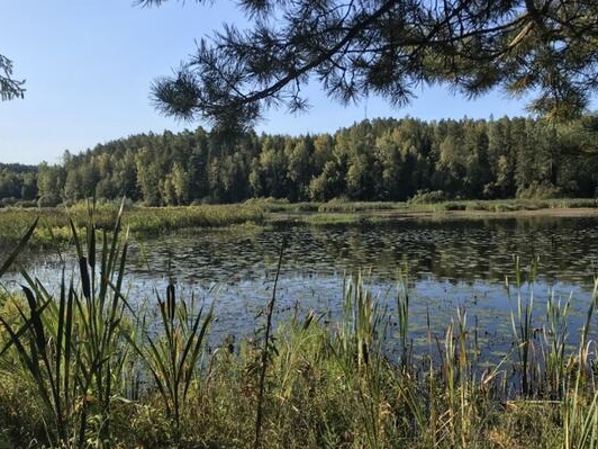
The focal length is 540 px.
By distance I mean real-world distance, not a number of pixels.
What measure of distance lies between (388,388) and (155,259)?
1320 cm

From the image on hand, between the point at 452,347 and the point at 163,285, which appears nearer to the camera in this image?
the point at 452,347

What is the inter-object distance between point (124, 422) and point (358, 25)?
6.95 ft

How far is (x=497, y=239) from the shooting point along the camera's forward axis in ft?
69.5

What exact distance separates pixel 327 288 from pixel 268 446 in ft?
26.1

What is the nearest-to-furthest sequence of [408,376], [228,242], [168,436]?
[168,436], [408,376], [228,242]

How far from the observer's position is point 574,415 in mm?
2255

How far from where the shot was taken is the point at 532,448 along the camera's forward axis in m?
2.63

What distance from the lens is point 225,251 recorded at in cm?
1841

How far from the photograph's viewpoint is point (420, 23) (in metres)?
2.96

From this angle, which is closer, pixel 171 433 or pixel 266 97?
pixel 171 433

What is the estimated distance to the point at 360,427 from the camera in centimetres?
252

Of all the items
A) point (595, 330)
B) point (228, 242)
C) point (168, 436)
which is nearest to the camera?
point (168, 436)

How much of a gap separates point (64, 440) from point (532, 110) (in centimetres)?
329

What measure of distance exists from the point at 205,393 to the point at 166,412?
92 centimetres

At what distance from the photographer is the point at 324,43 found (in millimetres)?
2717

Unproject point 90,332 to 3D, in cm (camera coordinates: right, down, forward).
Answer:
(-71, 37, 183)

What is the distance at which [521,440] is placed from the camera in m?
2.94

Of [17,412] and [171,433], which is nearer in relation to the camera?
[171,433]

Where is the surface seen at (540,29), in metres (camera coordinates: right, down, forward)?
(1.31, -1.05, 2.93)

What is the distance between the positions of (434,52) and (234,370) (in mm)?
2465

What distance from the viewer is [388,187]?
252 feet

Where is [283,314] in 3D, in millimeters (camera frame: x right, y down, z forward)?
(-222, 1316, 7826)
